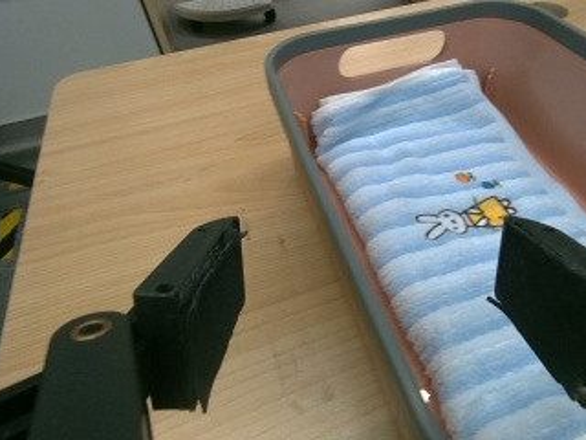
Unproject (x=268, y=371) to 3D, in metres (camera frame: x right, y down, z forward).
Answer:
(-0.012, 0.079, 0.209)

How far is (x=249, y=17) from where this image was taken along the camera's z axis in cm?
183.1

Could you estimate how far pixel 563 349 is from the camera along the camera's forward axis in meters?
0.074

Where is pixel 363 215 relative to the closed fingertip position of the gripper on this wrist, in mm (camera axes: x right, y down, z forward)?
(22, -9, 125)

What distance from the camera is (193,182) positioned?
1.017 ft

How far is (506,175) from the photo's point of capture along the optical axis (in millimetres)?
245

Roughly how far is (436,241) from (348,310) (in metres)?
0.063

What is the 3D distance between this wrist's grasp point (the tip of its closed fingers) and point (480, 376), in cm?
10.4

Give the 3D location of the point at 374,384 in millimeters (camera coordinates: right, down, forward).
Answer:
(41, 83, 197)

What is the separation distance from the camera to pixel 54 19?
3.839ft

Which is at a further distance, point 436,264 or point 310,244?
point 310,244

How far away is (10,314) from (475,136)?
1.055 feet

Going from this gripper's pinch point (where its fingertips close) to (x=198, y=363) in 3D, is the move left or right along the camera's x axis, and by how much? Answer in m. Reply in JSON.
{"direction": "left", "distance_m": 0.038}

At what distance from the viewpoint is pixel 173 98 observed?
39.1cm

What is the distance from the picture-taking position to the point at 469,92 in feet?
0.918

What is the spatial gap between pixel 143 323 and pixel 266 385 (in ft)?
0.492

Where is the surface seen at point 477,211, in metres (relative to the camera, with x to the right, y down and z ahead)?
(0.110, -0.005, 0.228)

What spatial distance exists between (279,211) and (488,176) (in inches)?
5.56

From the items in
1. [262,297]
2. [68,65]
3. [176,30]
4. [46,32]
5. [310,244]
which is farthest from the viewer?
[176,30]

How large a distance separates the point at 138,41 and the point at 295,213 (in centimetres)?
125.4

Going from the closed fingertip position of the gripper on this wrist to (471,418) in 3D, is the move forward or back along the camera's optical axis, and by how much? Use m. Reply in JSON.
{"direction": "forward", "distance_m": 0.048}

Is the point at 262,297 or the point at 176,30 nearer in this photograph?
the point at 262,297

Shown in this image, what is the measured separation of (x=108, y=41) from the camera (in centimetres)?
125.7

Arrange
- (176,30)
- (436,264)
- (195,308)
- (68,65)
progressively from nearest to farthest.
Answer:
(195,308) → (436,264) → (68,65) → (176,30)

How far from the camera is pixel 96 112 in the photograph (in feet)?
1.275

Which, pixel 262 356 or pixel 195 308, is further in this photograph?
pixel 262 356

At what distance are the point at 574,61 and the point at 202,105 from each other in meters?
0.298
